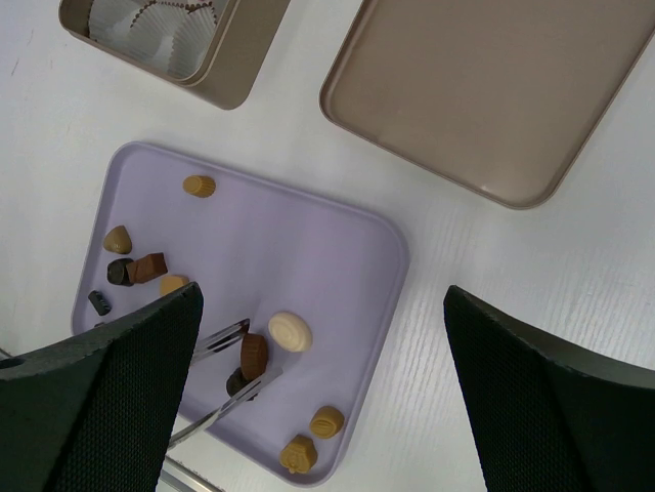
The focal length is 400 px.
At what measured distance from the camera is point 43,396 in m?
0.068

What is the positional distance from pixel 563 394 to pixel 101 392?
0.093 m

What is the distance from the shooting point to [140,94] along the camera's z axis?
15.61 inches

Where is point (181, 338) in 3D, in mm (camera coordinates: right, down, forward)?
(-48, 30, 130)

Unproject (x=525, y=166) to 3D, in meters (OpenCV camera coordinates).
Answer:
(0.131, -0.053, 0.266)

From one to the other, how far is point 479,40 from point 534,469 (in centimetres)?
28.0

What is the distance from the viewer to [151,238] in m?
0.382

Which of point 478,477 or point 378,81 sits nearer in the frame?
point 478,477

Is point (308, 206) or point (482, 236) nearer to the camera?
point (482, 236)

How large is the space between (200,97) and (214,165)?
57 millimetres

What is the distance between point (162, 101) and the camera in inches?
15.18

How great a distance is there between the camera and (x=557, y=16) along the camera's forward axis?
0.262 metres

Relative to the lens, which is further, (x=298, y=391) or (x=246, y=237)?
(x=246, y=237)

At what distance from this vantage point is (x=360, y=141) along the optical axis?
310 mm

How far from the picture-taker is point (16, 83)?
1.539 feet

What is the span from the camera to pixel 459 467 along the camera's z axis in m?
0.275

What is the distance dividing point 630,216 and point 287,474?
30.3 centimetres

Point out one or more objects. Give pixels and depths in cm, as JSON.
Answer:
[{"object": "brown square tin", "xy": [230, 82], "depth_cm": 32.5}, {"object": "lilac tray", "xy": [308, 256], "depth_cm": 32.1}]
